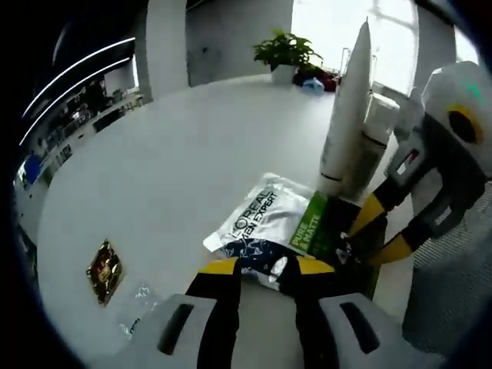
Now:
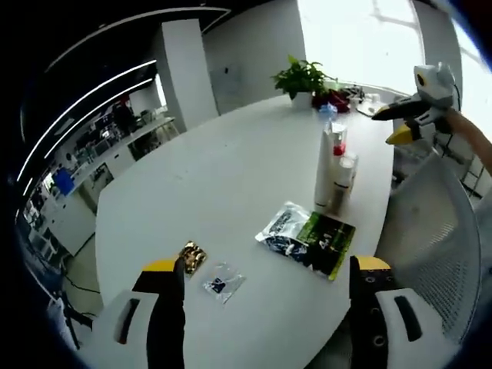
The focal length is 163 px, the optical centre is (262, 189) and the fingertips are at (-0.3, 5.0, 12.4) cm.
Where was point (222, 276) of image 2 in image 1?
[141, 316]
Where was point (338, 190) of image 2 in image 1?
[369, 151]
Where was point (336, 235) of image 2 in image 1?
[362, 236]
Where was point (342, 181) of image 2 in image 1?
[378, 135]
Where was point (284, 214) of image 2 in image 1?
[263, 194]
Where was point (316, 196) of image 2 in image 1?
[324, 164]
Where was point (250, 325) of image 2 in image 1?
out of view
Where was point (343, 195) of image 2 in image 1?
[374, 163]
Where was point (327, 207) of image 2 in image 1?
[342, 183]
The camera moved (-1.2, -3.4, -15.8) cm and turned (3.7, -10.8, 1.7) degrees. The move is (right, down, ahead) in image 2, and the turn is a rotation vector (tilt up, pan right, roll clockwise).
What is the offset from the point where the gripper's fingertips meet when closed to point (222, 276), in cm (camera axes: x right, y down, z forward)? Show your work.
Match in image 1: (141, 316)
Lens distortion: too large to triangulate
Depth ~ 24.8 cm
Right of the camera ~ -7.0 cm
Down from the camera ~ 15.1 cm
Offset = (right, down, depth) - fingertips = (-7.0, 15.1, 24.8) - (-0.3, 5.0, 12.4) = (-6.7, 10.1, 12.4) cm
If I closed now, would that point be between the fingertips? no
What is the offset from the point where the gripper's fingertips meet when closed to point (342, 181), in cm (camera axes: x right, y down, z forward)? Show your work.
Match in image 1: (378, 135)
Lens distortion: too large to triangulate
Depth ~ 25.1 cm
Right of the camera ~ 13.4 cm
Down from the camera ~ -1.3 cm
Offset = (right, down, depth) - fingertips = (13.4, -1.3, 25.1) - (-0.3, 5.0, 12.4) = (13.7, -6.3, 12.7) cm
If I closed now, would that point be between the fingertips? no
